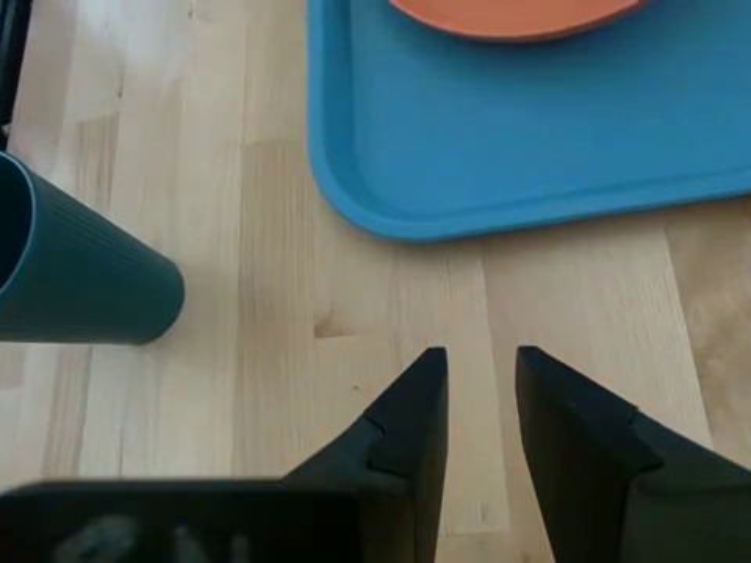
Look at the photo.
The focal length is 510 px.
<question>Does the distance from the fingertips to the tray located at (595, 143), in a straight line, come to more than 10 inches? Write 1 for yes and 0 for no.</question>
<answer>0</answer>
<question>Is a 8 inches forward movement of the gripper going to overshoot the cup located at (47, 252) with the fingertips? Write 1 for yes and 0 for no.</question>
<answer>1</answer>
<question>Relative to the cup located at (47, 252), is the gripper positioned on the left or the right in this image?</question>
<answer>right</answer>
